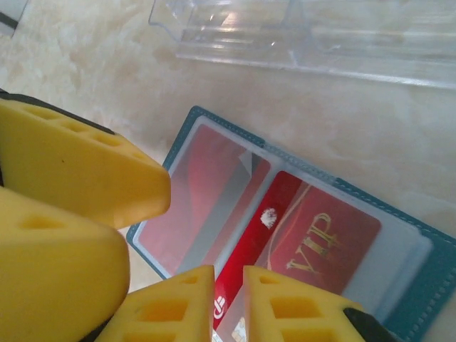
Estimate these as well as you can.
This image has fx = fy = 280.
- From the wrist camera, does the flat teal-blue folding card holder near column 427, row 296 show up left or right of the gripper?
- right
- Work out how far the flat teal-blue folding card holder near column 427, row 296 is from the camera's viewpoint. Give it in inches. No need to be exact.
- 4 in
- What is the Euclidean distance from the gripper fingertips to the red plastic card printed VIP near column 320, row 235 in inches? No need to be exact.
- 2 in
